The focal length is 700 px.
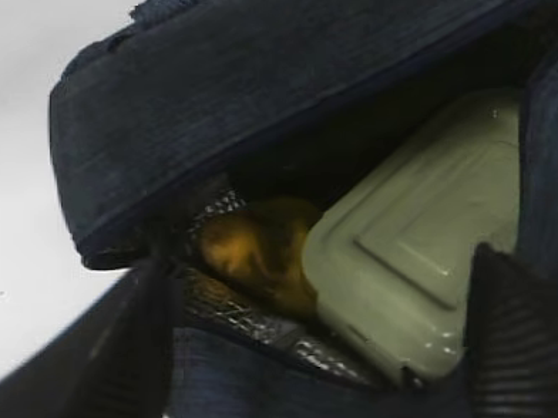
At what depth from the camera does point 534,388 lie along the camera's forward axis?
0.292ft

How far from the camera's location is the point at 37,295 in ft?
1.430

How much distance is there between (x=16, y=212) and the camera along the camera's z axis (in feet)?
1.542

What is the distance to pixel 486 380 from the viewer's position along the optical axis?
109mm

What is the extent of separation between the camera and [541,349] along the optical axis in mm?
88

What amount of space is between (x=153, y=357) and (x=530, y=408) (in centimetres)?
5.5

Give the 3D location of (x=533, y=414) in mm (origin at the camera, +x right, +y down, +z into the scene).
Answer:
(32, 26, 90)

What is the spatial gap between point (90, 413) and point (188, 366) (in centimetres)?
13.5

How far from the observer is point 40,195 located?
1.540ft

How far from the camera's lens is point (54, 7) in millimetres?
552

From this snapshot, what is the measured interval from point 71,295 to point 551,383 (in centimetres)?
37.5

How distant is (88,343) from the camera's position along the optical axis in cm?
9.1

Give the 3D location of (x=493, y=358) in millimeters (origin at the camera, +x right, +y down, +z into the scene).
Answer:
(32, 22, 104)

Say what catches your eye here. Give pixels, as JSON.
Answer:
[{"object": "pale sage-green lid", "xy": [420, 236]}, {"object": "yellow-orange pear", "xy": [252, 248]}]
